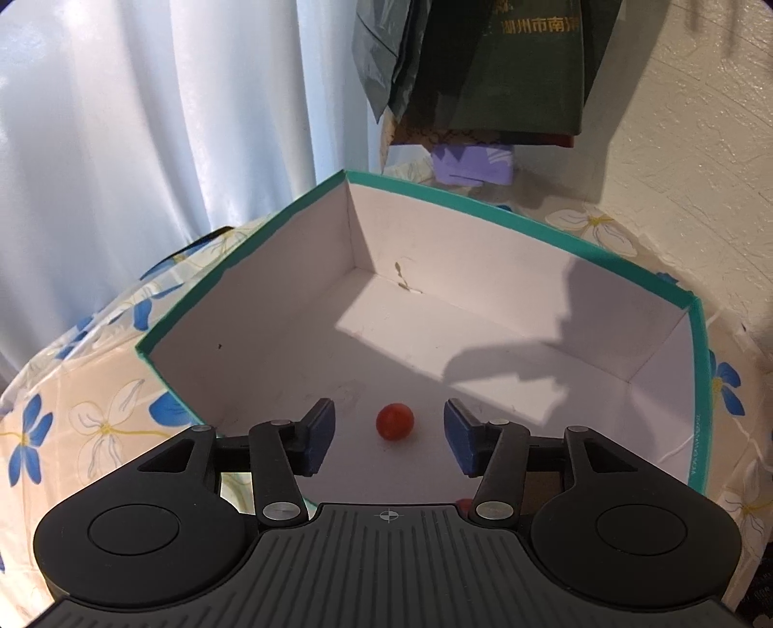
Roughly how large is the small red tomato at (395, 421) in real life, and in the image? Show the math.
Physical size ≈ 2.5 cm
Endpoints: (376, 421), (413, 421)
Size in pixels = 413 - 376 = 37 px
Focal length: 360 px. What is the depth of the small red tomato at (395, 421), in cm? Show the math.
Distance = focal length * physical size / size in pixels = 360 * 2.5 / 37 = 24.3 cm
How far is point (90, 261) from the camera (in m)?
0.324
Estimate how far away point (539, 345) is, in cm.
28.5
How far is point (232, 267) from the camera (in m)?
0.212
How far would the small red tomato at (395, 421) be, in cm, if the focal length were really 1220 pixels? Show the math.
Distance = focal length * physical size / size in pixels = 1220 * 2.5 / 37 = 82.4 cm
